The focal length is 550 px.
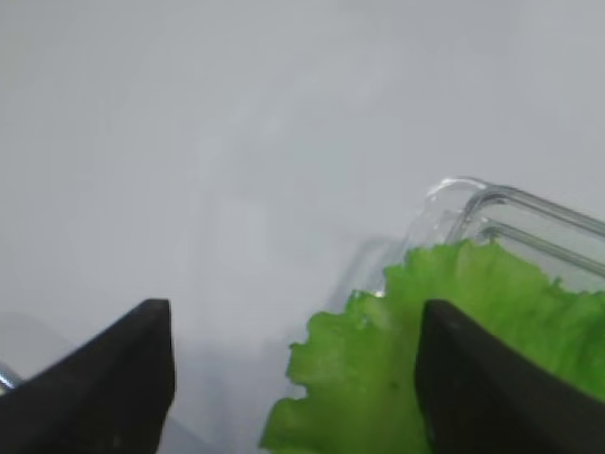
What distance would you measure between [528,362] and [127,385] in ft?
0.219

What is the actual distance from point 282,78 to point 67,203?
12.4 cm

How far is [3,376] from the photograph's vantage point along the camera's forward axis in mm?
232

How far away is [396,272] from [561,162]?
0.386ft

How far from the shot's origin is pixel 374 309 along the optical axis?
133 mm

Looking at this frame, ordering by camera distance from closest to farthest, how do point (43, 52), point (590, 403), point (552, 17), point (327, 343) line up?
point (590, 403)
point (327, 343)
point (552, 17)
point (43, 52)

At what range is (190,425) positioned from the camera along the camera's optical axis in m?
0.215

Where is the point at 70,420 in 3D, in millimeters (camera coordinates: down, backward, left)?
(25, -71, 30)

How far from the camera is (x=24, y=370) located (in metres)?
0.245

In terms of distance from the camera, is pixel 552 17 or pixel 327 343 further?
pixel 552 17

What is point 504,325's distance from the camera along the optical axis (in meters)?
0.143

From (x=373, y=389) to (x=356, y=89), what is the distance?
0.163m

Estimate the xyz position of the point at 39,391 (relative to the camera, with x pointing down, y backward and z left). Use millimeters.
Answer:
(23, -79, 37)

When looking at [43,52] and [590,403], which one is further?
[43,52]

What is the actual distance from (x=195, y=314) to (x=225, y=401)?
0.129 ft

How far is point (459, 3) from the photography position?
25.9 cm

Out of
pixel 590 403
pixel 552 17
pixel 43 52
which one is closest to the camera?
pixel 590 403

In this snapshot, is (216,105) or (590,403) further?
(216,105)

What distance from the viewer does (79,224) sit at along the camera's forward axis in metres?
0.268

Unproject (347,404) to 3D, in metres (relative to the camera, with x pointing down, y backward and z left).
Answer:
(0.041, -0.128, -0.010)

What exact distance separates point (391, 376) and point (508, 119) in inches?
5.64

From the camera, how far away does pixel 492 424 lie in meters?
0.081

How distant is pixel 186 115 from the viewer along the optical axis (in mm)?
278
